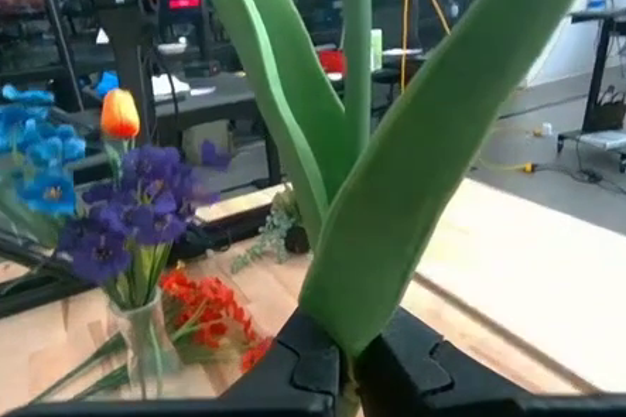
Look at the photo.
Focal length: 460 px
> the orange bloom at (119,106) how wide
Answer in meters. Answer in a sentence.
The span of the orange bloom at (119,106) from edge to edge is 0.030 meters.
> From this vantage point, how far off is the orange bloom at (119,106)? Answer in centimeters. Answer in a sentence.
The distance between the lens and the orange bloom at (119,106) is 41.6 centimeters.
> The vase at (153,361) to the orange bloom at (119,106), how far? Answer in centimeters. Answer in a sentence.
The Euclidean distance from the vase at (153,361) to the orange bloom at (119,106) measures 23.6 centimeters.
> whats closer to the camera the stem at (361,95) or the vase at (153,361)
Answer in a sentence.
Of the two, the stem at (361,95) and the vase at (153,361), the one nearest the camera is the stem.
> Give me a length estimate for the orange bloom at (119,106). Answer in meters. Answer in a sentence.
The estimate for the length of the orange bloom at (119,106) is 0.046 meters.
